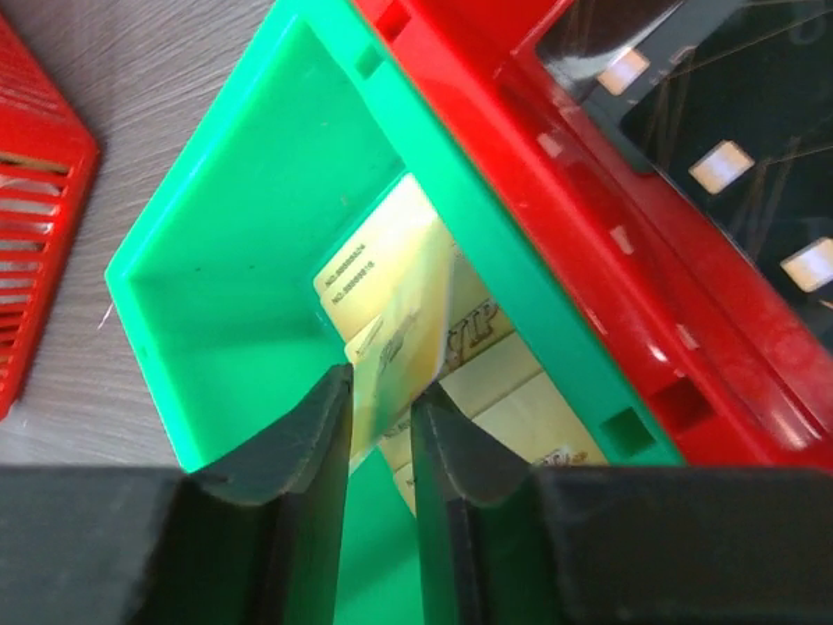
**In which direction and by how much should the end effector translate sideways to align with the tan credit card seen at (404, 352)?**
right: 0.007 meters

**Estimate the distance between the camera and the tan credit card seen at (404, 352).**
0.136 meters

